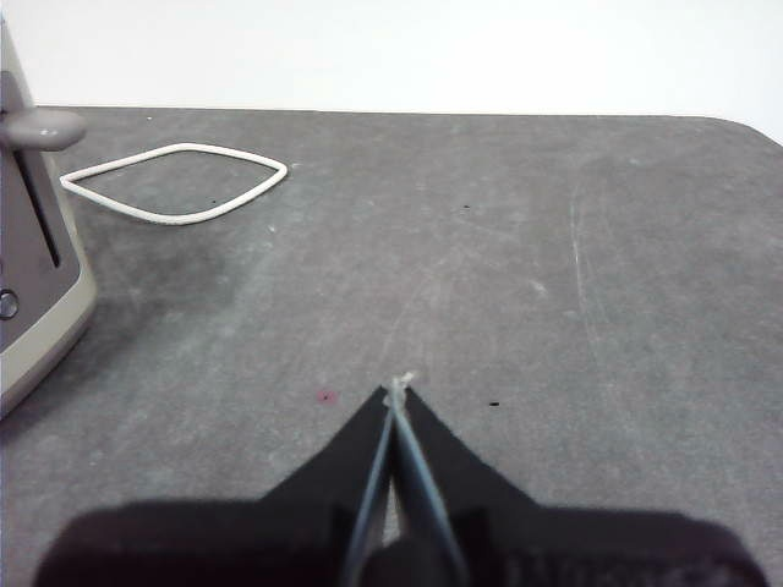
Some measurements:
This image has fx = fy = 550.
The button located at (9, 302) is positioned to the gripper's left.
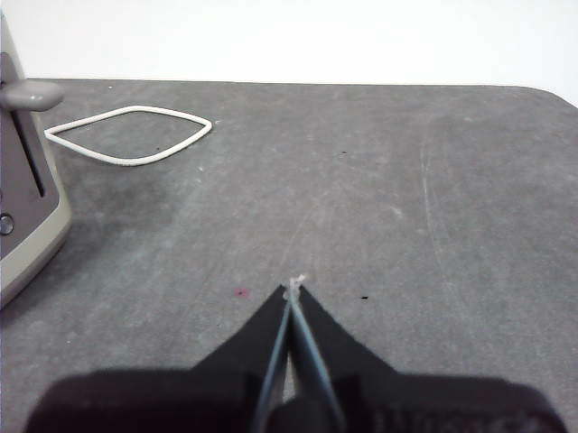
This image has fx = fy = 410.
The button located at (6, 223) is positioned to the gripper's left.
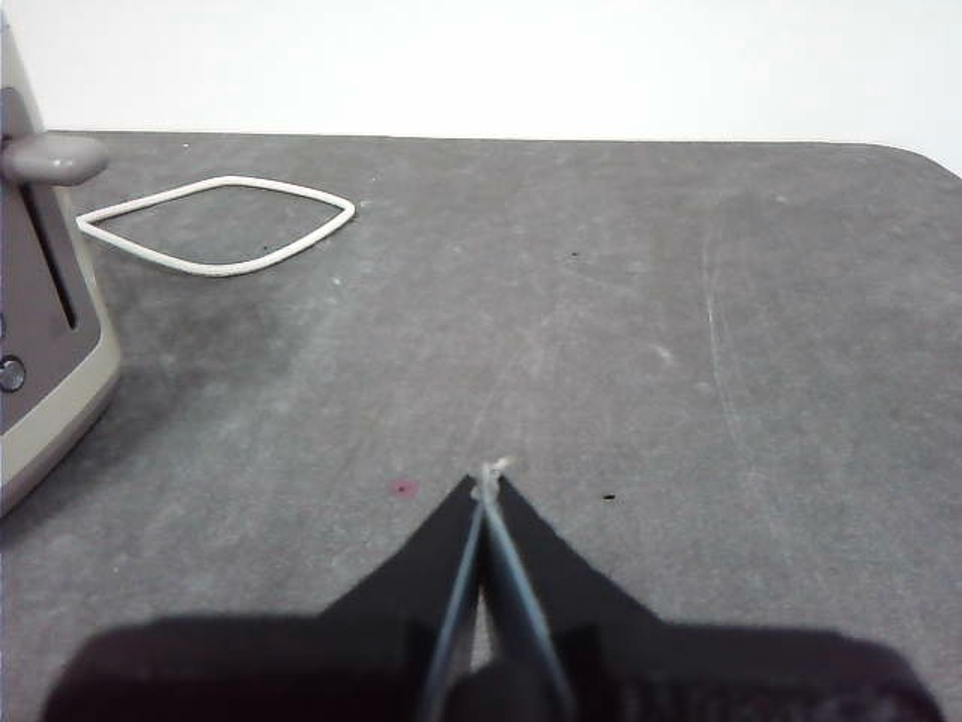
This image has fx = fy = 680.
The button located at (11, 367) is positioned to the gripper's left.
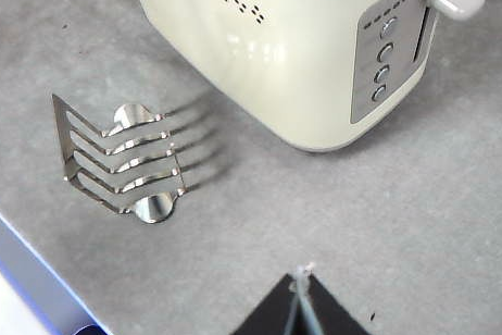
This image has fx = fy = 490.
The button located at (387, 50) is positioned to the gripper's right.
